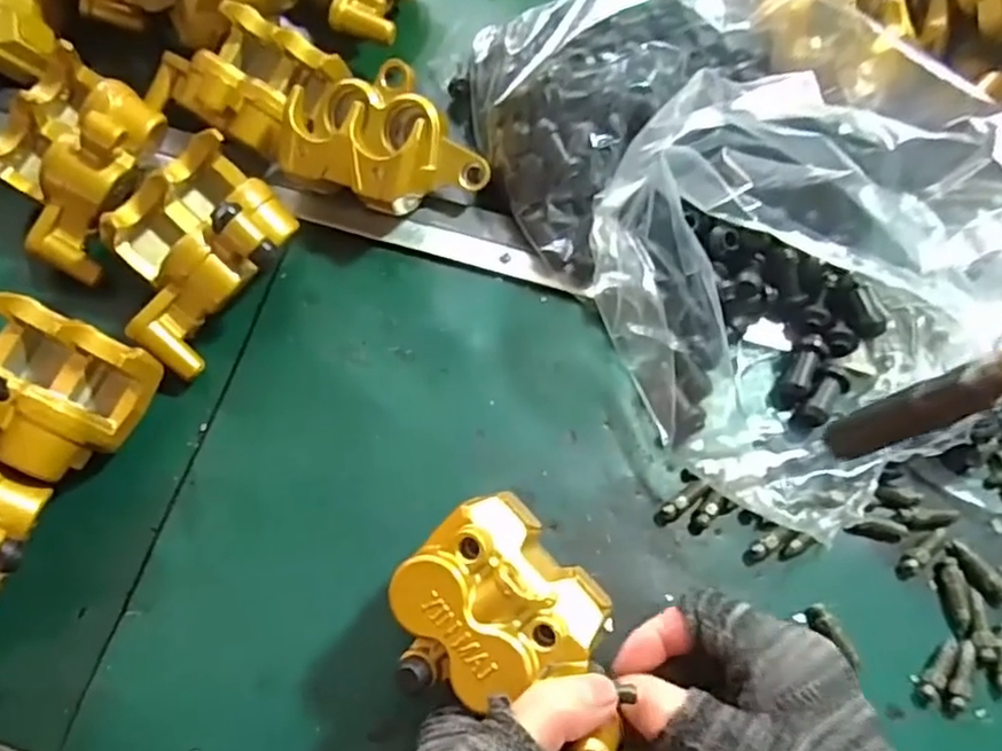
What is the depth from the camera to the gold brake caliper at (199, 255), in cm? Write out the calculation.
Edges: (127, 336), (275, 194)
Actual size across the view ~ 9.8 cm
Size in pixels = sqrt((275 - 127)**2 + (336 - 194)**2) = 205 px
Focal length ~ 720 px
Depth = focal length * actual size / size in pixels = 720 * 9.8 / 205 = 34.4 cm
